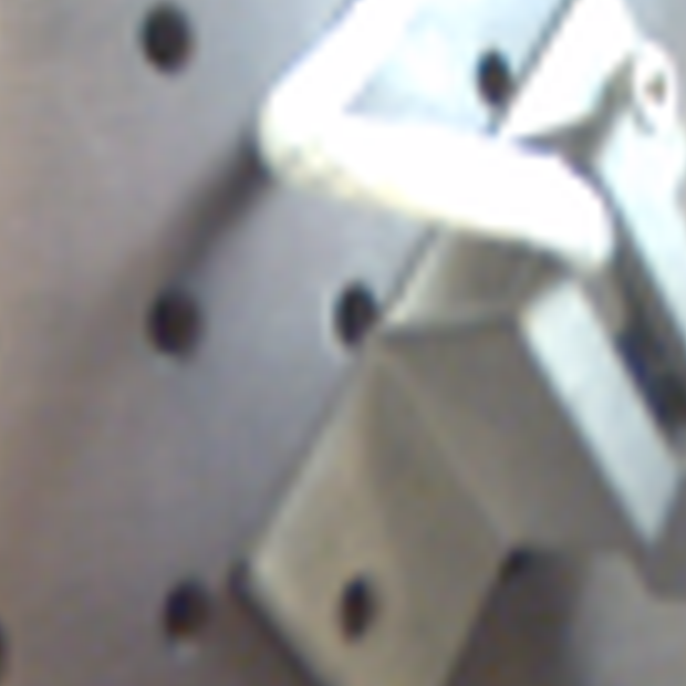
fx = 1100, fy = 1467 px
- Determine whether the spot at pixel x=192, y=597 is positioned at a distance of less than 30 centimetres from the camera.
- Yes.
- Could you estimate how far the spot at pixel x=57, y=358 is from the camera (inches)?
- Approximately 4.5 inches.
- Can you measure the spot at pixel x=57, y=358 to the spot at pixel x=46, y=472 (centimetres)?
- Approximately 0.9 centimetres.
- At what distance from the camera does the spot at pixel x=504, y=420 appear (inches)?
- Approximately 4.9 inches.
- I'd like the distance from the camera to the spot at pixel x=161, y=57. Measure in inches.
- Approximately 5.1 inches.
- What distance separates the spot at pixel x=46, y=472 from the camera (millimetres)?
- Approximately 112 millimetres.
